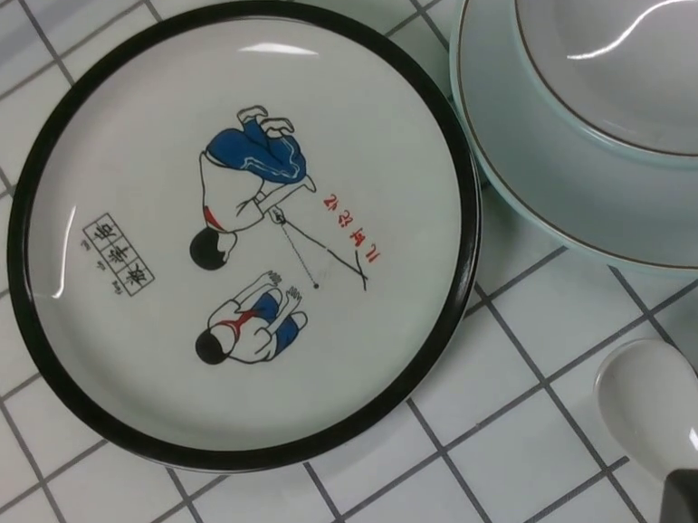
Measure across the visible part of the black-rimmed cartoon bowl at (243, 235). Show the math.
Real size ≈ 18.5 cm
Edges: (12, 212), (475, 260)
Apparent size = √((475 - 12)² + (260 - 212)²) = 465 px
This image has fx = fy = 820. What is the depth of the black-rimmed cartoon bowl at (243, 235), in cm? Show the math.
Depth = focal length × real size / apparent size = 820 × 18.5 / 465 = 32.6 cm
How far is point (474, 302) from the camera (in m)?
0.321
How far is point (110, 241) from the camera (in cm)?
33.6
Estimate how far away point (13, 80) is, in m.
0.361
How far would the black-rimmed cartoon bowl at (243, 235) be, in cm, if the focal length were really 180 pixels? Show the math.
Depth = focal length × real size / apparent size = 180 × 18.5 / 465 = 7.2 cm
